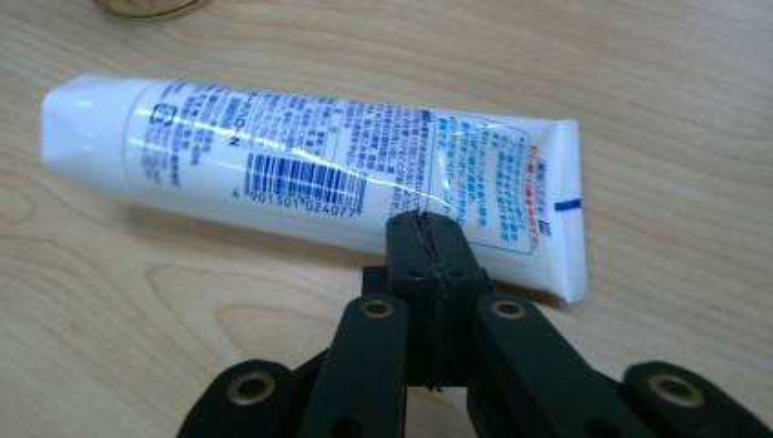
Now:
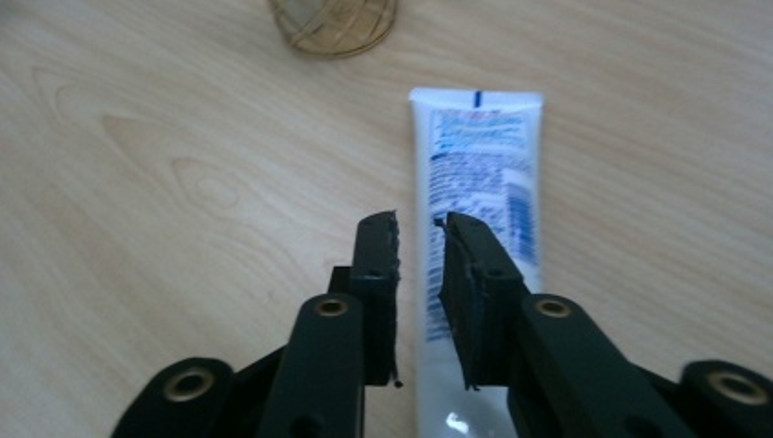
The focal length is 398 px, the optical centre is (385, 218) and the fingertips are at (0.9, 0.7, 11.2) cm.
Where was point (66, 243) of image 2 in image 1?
out of view
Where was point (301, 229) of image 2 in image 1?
[119, 235]
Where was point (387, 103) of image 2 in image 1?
[226, 65]
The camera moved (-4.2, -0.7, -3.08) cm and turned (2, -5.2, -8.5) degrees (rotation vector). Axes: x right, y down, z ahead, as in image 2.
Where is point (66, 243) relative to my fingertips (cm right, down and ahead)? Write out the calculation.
Same point in image 1: out of view, so can't triangulate
Depth ≈ 17.8 cm
Right of the camera ≈ -14.5 cm
Down from the camera ≈ 1.1 cm
Offset = (right, down, depth) - fingertips = (-14.5, 1.1, 17.8) - (0.9, 0.7, 11.2) = (-15.4, 0.4, 6.6) cm
Between the fingers? no
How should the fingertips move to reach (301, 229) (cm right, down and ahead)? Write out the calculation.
Same point in image 1: (119, 235)
Lens distortion: small
Without the rotation = (119, 235) rotated by (-2, 5.2, 8.5) degrees = (168, 213)
Disparity in x = 168 - 301 = -133 px
Pixels from centre = 168 - 385 = -217 px
Depth = (focal length * move right - pixels from centre * move ahead) / disparity = (398 * (-4.2) - (-217) * (-3.08)) / (-133) = (-1671.6 - 668.36) / (-133) = -2339.96 / (-133) = 17.6 cm
Right of the camera = (x - centre x) * depth / focal length = (301 - 385) * 17.6 / 398 = -3.7 cm
Down from the camera = (y - centre y) * depth / focal length = (229 - 218) * 17.6 / 398 = 0.5 cm
Offset = (right, down, depth) - fingertips = (-3.7, 0.5, 17.6) - (0.9, 0.7, 11.2) = (-4.6, -0.2, 6.4) cm
Between the fingers? no
